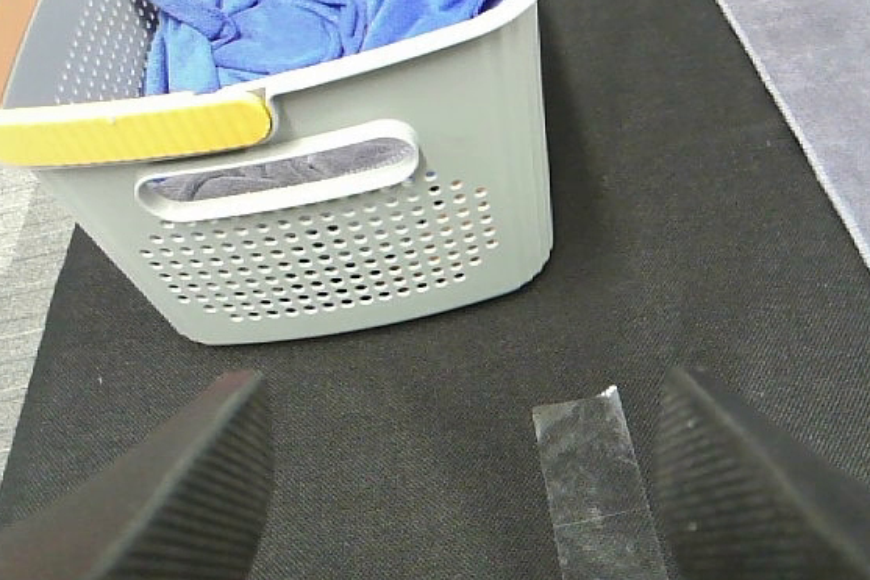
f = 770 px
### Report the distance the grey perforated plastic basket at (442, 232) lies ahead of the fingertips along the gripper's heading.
Approx. 0.252 m.

